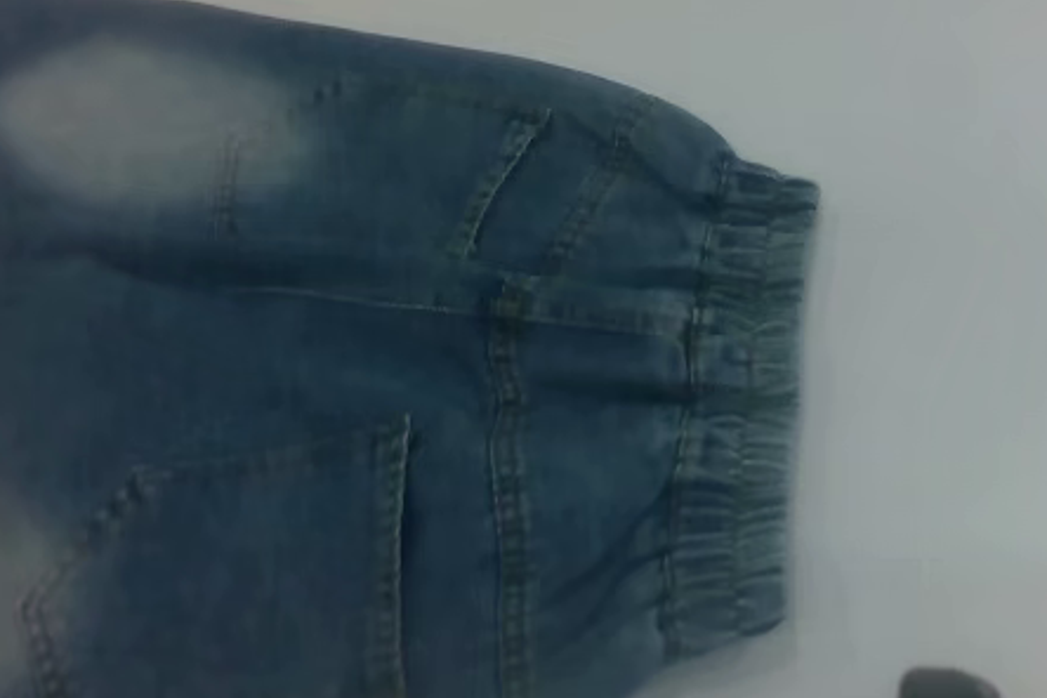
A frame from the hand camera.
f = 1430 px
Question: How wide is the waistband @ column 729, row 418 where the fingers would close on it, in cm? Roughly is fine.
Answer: 4 centimeters.

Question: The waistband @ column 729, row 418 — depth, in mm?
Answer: 531 millimeters.

